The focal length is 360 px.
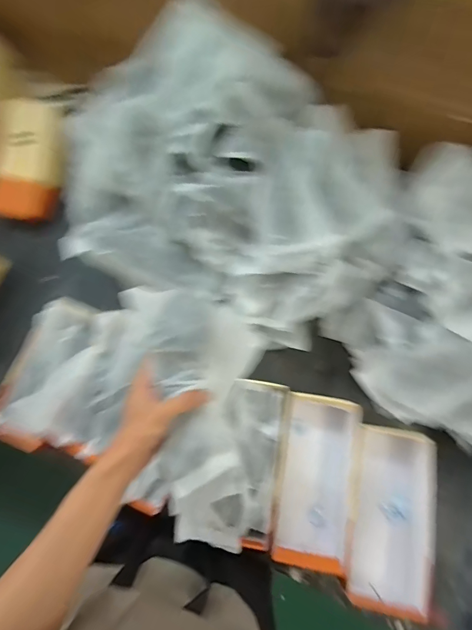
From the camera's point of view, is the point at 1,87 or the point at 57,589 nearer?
the point at 57,589

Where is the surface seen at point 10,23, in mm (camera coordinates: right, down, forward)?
(-646, -833, 1027)

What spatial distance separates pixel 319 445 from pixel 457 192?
1.751ft

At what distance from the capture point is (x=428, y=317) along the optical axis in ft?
2.13

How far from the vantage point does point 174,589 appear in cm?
47.0

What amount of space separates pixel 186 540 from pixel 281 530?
0.659 ft

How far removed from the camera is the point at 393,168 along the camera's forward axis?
74.4cm

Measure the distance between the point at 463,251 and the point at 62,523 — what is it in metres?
0.70

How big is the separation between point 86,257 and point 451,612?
94.3 cm

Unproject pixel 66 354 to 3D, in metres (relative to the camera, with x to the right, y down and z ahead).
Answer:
(-0.352, 0.083, 0.747)

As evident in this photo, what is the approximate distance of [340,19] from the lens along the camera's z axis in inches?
25.51

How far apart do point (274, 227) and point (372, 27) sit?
1.325 ft

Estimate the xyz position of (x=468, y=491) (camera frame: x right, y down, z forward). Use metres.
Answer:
(0.452, 0.343, 0.696)

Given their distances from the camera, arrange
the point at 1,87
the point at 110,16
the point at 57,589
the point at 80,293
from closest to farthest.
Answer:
1. the point at 57,589
2. the point at 80,293
3. the point at 1,87
4. the point at 110,16

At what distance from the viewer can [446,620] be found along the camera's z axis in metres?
0.64

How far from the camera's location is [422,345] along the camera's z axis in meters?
0.65

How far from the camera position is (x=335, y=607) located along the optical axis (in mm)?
1240

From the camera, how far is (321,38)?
66.8cm

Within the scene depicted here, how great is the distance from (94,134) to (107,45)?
38.21 inches

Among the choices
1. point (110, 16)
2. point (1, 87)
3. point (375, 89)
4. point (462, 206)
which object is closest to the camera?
point (462, 206)

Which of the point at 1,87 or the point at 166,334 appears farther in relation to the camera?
the point at 1,87

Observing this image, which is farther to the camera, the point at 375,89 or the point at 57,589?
the point at 375,89

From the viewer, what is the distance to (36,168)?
96.0cm
